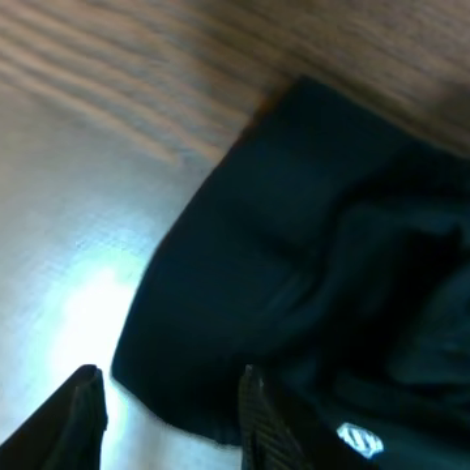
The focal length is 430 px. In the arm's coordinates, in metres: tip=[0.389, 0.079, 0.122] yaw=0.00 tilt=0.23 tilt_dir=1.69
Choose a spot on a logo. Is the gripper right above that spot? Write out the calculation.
Logo: at (374, 445)
Going straight down, the gripper lands at: (178, 245)
Offset right in the image ≈ 0.089 m
Offset up in the image ≈ -0.078 m
Image right, in the arm's axes = (cos(yaw), sin(yaw)) = (cos(0.00), sin(0.00)) = (1.000, 0.000)
Image up, in the arm's axes = (-sin(yaw), cos(yaw)) = (0.000, 1.000)
Move = offset right · image right + offset up · image up = 0.089 · (1.000, 0.000) + (-0.078) · (0.000, 1.000) = (0.089, -0.078) m
Target = tip + move = (0.389, 0.079) + (0.089, -0.078) = (0.478, 0.001) m
Distance to move = √(0.089² + (-0.078)²) = 0.118 m
Lined up (within 0.02 m)? 0.118 ≥ 0.02, so no
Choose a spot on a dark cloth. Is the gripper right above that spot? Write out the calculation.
Dark cloth: at (368, 266)
Going straight down, the gripper lands at: (178, 245)
Offset right in the image ≈ 0.092 m
Offset up in the image ≈ -0.005 m
Image right, in the arm's axes = (cos(yaw), sin(yaw)) = (cos(0.00), sin(0.00)) = (1.000, 0.000)
Image up, in the arm's axes = (-sin(yaw), cos(yaw)) = (0.000, 1.000)
Move = offset right · image right + offset up · image up = 0.092 · (1.000, 0.000) + (-0.005) · (0.000, 1.000) = (0.092, -0.005) m
Target = tip + move = (0.389, 0.079) + (0.092, -0.005) = (0.481, 0.074) m
Distance to move = √(0.092² + (-0.005)²) = 0.092 m
Lined up (within 0.02 m)? 0.092 ≥ 0.02, so no
